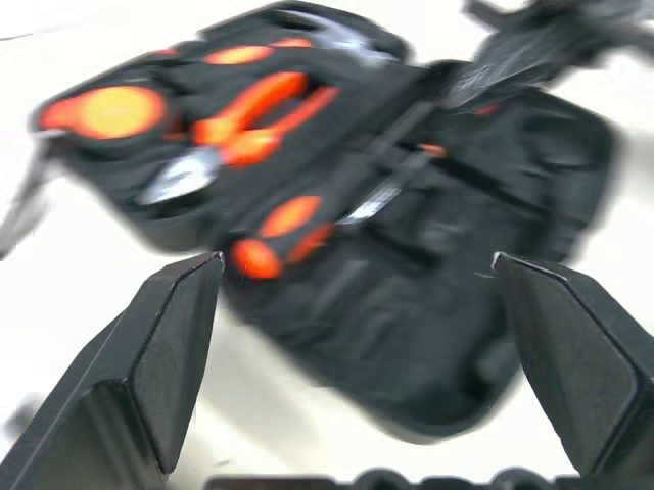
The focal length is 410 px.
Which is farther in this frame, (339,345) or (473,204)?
(473,204)

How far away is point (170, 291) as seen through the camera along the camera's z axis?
73mm

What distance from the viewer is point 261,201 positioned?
7.80 inches

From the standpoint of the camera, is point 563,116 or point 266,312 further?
point 563,116

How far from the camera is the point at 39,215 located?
0.691 feet

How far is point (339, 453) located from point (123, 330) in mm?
113

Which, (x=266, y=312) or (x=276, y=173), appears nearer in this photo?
(x=266, y=312)

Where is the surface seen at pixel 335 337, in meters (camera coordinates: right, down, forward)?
(0.004, 0.036, 0.159)

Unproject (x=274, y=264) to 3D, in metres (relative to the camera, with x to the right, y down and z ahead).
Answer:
(-0.023, 0.008, 0.183)

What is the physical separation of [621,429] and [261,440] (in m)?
0.123

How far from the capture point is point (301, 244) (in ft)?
0.624

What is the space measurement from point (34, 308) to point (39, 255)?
0.100 ft

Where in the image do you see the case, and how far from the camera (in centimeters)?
(410,338), 16.9 centimeters

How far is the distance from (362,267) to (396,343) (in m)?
0.039

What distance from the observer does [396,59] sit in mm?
294

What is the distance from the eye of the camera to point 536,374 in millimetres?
84

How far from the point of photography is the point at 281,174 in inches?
8.23

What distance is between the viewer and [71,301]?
0.608 feet
